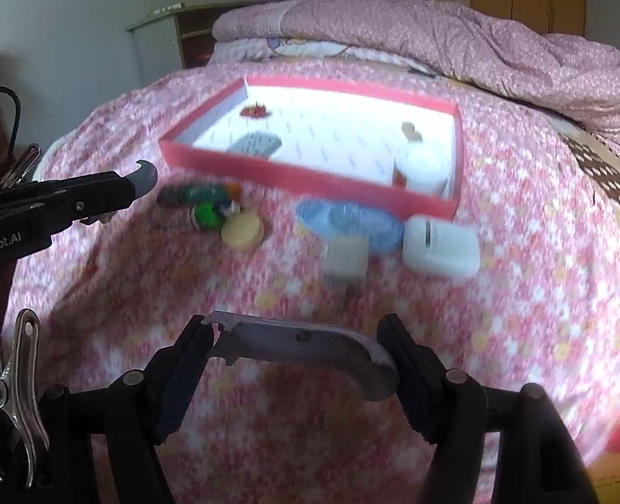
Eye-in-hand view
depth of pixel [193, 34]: 1.112 meters.
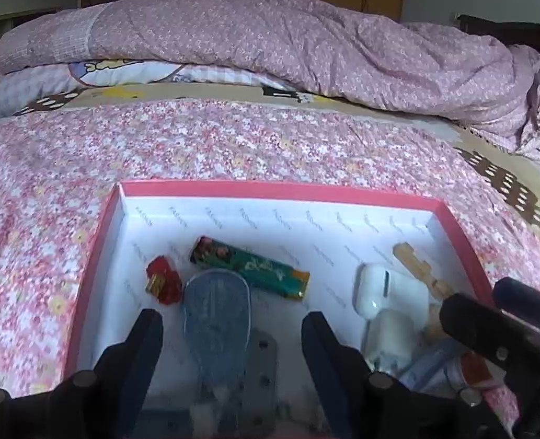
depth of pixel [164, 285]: 0.183 meters.
